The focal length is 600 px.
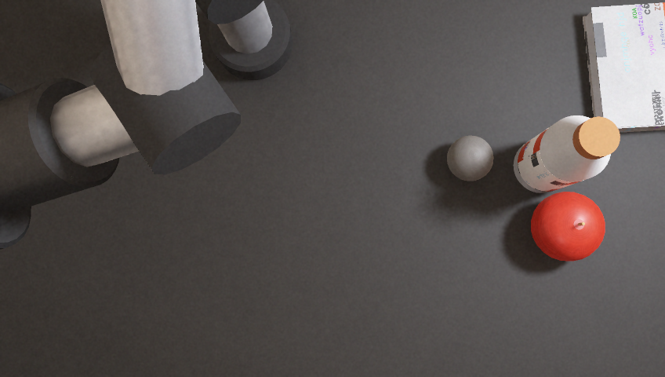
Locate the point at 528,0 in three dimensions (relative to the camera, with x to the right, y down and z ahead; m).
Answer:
(0.197, -0.189, 0.601)

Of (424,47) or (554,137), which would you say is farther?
(424,47)

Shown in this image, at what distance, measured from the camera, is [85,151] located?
357mm

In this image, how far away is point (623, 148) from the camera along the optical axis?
579 millimetres

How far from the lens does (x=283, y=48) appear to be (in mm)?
569

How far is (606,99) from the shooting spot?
56.3 centimetres

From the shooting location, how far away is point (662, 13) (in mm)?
571

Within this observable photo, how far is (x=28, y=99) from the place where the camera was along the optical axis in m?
0.353

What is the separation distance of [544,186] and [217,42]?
1.090 feet

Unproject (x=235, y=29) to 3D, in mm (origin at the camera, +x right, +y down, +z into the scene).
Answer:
(-82, -135, 508)

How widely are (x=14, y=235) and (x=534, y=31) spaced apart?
1.629ft

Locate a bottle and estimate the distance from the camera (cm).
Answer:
[566,153], 46.6 cm

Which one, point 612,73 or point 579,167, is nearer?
point 579,167

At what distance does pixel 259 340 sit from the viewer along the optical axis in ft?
1.868

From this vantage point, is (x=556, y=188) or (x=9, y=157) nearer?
(x=9, y=157)

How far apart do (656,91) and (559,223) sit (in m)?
0.169

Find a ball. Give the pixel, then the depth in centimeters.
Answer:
(470, 158), 54.1 centimeters

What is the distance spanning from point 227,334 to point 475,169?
28.0 cm

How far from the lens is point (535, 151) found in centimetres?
51.1
